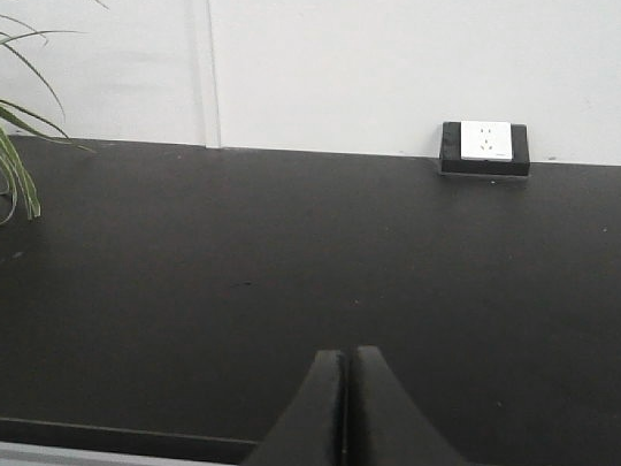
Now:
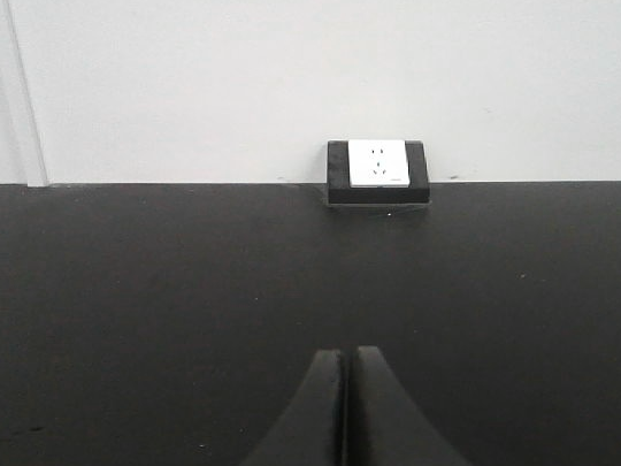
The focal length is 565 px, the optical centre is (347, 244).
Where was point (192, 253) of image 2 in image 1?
[335, 198]
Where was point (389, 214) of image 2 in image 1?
[492, 183]
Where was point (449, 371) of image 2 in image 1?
[533, 282]
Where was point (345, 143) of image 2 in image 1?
[458, 123]
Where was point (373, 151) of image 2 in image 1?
[482, 130]
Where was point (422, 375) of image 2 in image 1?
[512, 282]
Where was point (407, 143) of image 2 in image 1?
[513, 125]
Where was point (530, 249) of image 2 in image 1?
[614, 213]
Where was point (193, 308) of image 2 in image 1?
[340, 231]
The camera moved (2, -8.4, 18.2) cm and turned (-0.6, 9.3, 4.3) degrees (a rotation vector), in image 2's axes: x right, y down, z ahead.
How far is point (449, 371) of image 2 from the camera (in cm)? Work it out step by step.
Same point in image 1: (533, 282)
Lens distortion: small
Corrected for the turn = (533, 282) rotated by (0.6, -9.3, -4.3) degrees = (438, 265)
Shift in y = 265 - 371 = -106 px
Pixels from centre = 265 - 244 = 21 px
Depth = (focal length * move down - pixels from centre * move ahead) / shift = (565 * (-8.4) - 21 * 18.2) / (-106) = (-4746 - 382.2) / (-106) = -5128.2 / (-106) = 48.4 cm
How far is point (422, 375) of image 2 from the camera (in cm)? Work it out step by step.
Same point in image 1: (512, 282)
Lens distortion: small
Corrected for the turn = (512, 282) rotated by (0.6, -9.3, -4.3) degrees = (418, 266)
Shift in y = 266 - 375 = -109 px
Pixels from centre = 266 - 244 = 22 px
Depth = (focal length * move down - pixels from centre * move ahead) / shift = (565 * (-8.4) - 22 * 18.2) / (-109) = (-4746 - 400.4) / (-109) = -5146.4 / (-109) = 47.2 cm
